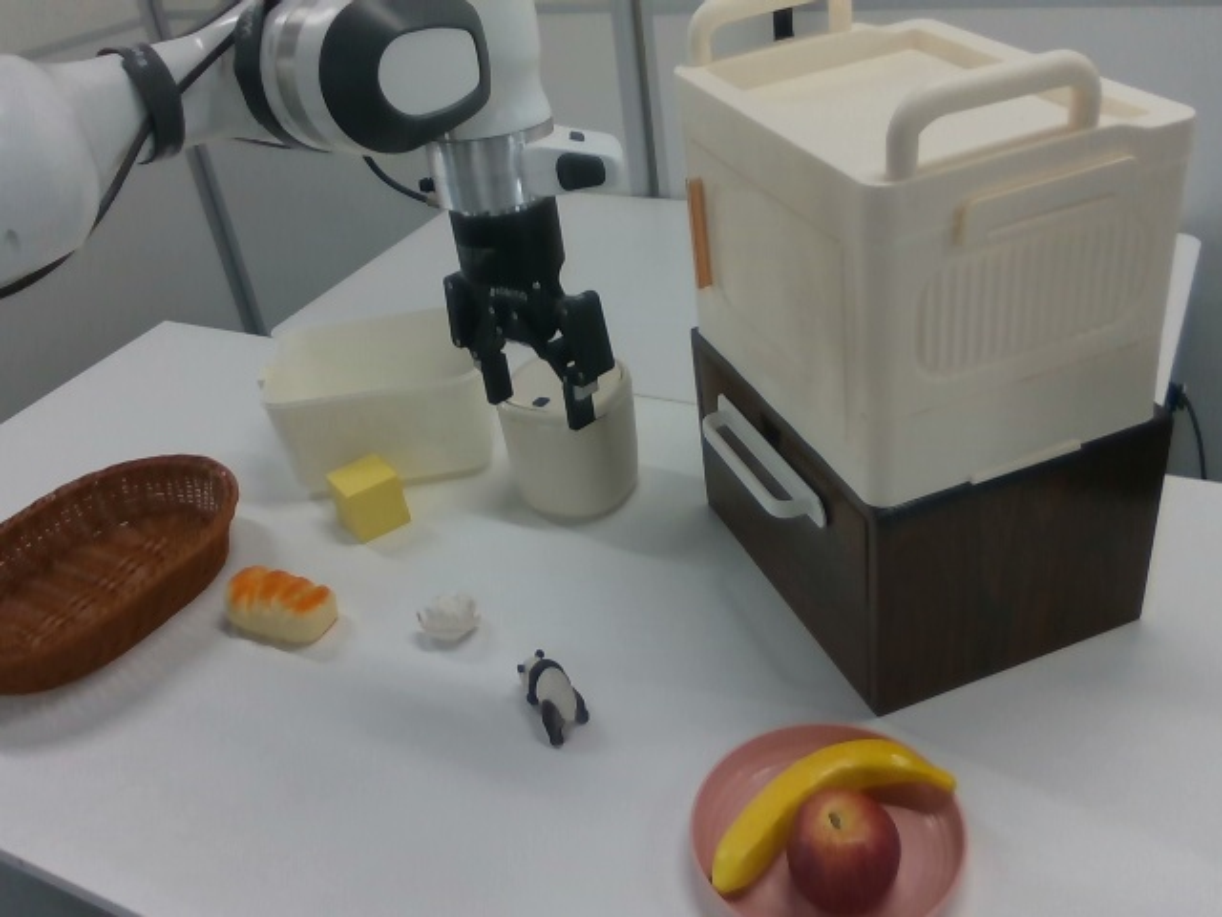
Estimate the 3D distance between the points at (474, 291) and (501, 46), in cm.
19.2
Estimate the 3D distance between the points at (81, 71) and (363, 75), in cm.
15.5
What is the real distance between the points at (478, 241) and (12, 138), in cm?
31.8
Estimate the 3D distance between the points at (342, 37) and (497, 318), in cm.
24.6
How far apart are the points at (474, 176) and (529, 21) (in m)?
0.102
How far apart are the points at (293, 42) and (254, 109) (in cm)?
6.5
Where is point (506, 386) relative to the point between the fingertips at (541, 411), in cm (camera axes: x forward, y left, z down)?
2.7, 2.9, -2.1
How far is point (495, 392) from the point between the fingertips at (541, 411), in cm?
4.4
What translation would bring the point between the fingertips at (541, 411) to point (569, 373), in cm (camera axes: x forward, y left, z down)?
-6.4, -2.4, -2.4
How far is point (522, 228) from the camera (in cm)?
77.9
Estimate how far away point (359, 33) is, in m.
0.648
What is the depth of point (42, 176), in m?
0.533
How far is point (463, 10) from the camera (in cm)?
68.8
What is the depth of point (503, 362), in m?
0.899
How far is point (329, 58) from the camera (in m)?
0.648
